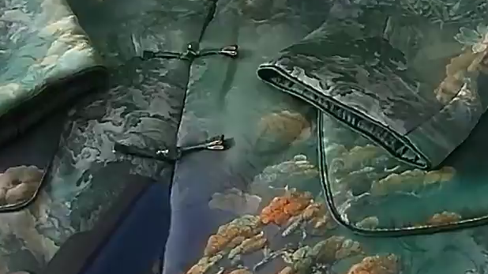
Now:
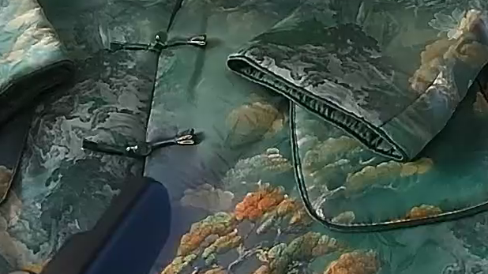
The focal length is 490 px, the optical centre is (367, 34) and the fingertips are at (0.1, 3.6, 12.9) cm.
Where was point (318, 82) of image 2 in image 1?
[346, 92]
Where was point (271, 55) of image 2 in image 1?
[300, 65]
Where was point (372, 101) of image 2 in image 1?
[397, 111]
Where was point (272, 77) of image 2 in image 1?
[301, 87]
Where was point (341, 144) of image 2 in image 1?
[367, 152]
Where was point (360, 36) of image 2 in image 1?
[387, 49]
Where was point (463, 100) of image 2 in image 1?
[487, 112]
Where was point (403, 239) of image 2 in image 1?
[424, 244]
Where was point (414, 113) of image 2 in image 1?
[438, 123]
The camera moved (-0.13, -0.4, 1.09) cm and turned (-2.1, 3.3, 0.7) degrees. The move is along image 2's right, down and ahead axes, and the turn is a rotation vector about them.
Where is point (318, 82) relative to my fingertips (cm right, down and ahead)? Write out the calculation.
Match in image 1: (346, 92)
Lens distortion: small
Without the rotation = (346, 92) rotated by (2.1, -3.3, -0.7) degrees = (318, 74)
Disparity in y = 74 - 82 = -8 px, too small to triangulate
Depth ≈ 30.2 cm
Right of the camera = (x - centre x) · depth / focal length = (318 - 367) · 30.2 / 490 = -3.0 cm
Down from the camera = (y - centre y) · depth / focal length = (82 - 34) · 30.2 / 490 = 3.0 cm
From the fingertips = (right, down, depth) - fingertips = (-3.0, 3.0, 30.2) - (0.1, 3.6, 12.9) = (-3.1, -0.6, 17.3) cm
Between the fingers? no
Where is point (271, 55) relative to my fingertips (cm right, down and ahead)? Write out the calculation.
Match in image 1: (300, 65)
Lens distortion: small
Without the rotation = (300, 65) rotated by (2.1, -3.3, -0.7) degrees = (271, 48)
Disparity in y = 48 - 55 = -7 px, too small to triangulate
Depth ≈ 31.7 cm
Right of the camera = (x - centre x) · depth / focal length = (271 - 367) · 31.7 / 490 = -6.2 cm
Down from the camera = (y - centre y) · depth / focal length = (55 - 34) · 31.7 / 490 = 1.4 cm
From the fingertips = (right, down, depth) - fingertips = (-6.2, 1.4, 31.7) - (0.1, 3.6, 12.9) = (-6.3, -2.2, 18.8) cm
Between the fingers? no
